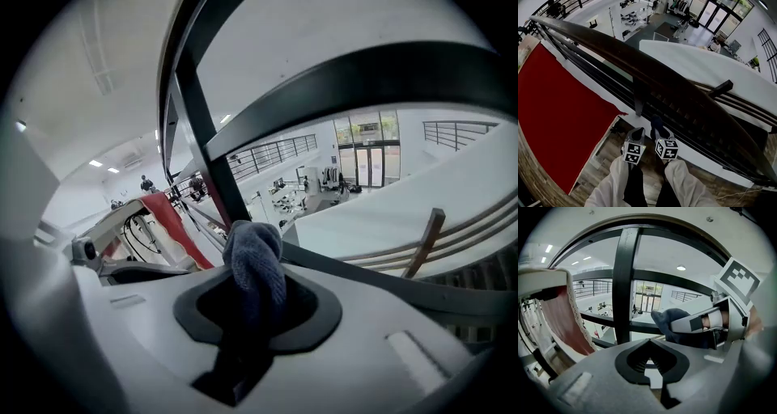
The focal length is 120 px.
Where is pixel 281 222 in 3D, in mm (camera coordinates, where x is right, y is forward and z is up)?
(702, 4785, -705)

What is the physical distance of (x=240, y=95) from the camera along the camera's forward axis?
2.797m

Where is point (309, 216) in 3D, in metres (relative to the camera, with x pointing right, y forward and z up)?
(0.769, 1.964, -0.215)

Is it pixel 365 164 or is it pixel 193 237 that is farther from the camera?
pixel 365 164

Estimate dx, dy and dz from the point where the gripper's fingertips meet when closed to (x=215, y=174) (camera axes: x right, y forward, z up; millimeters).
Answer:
(-67, 73, 100)

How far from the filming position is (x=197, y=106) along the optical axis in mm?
142

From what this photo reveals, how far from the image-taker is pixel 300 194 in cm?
547.7

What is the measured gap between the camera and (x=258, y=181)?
134.50 inches

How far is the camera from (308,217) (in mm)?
1979

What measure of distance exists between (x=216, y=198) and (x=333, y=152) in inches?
290.67

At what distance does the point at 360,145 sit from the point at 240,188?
629.7cm

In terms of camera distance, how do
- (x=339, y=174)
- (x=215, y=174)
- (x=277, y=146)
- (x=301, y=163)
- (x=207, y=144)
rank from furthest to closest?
(x=339, y=174) → (x=301, y=163) → (x=277, y=146) → (x=215, y=174) → (x=207, y=144)

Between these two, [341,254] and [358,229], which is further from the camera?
[341,254]

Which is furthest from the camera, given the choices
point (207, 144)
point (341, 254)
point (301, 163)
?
point (301, 163)

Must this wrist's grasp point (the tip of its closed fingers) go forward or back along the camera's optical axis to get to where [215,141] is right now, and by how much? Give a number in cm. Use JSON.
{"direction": "forward", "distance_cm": 3.3}

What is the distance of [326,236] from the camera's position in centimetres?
184.1

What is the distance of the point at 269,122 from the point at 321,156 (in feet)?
24.874

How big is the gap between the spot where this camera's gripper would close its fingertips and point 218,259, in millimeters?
956

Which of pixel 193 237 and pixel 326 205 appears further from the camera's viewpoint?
pixel 326 205

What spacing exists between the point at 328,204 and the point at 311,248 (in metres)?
2.849

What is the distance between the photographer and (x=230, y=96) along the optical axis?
2643 millimetres

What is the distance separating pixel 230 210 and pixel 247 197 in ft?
10.279

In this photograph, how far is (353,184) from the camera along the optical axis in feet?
19.489

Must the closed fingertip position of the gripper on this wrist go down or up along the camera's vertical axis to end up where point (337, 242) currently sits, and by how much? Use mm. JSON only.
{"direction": "down", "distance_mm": 559}

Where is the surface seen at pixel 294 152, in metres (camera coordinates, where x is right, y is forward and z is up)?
(1.373, 5.014, 2.308)

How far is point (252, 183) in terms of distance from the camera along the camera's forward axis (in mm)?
3300

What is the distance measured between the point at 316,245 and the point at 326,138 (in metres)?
6.132
